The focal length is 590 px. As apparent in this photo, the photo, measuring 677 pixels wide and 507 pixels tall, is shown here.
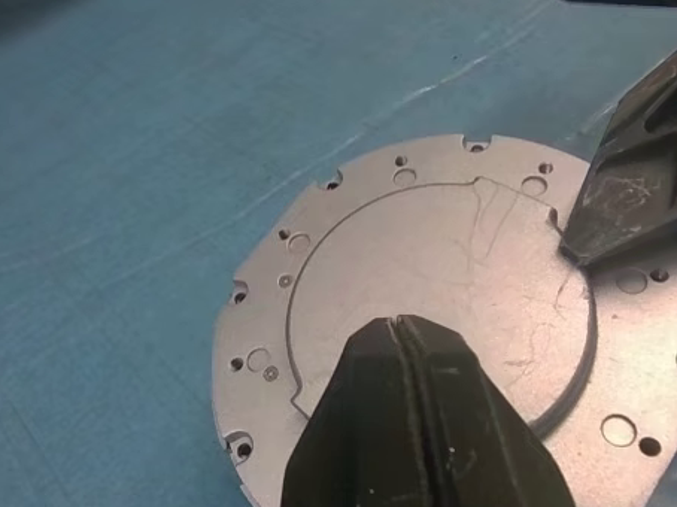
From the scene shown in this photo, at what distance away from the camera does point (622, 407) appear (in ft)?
0.329

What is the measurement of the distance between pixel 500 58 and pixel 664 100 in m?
0.143

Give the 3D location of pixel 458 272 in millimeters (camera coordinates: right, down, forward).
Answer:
(24, 4, 118)

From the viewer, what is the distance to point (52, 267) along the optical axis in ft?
0.726

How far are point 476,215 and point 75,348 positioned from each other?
141 mm

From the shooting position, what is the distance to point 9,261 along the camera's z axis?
0.228m

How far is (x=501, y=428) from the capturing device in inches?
2.61

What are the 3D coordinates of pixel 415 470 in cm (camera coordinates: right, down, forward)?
(0.8, 2.3, 6.1)

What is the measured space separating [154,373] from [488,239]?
11.3 cm

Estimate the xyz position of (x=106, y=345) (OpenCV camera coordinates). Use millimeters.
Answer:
(-76, 31, 192)

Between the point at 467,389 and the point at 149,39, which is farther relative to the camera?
the point at 149,39

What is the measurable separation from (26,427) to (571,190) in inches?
6.59

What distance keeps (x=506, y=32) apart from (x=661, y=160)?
0.168 metres

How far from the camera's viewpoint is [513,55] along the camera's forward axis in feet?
0.849

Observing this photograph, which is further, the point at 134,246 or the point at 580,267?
the point at 134,246

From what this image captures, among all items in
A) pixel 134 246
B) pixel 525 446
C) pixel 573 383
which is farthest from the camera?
pixel 134 246

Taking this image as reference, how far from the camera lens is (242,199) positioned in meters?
0.228

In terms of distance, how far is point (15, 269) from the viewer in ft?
0.737

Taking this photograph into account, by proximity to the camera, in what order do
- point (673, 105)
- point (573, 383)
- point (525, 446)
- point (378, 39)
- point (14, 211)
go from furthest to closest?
1. point (378, 39)
2. point (14, 211)
3. point (673, 105)
4. point (573, 383)
5. point (525, 446)

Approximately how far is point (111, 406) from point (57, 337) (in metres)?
0.039

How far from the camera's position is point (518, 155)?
5.27 inches

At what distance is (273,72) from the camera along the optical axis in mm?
284

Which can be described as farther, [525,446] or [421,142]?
[421,142]
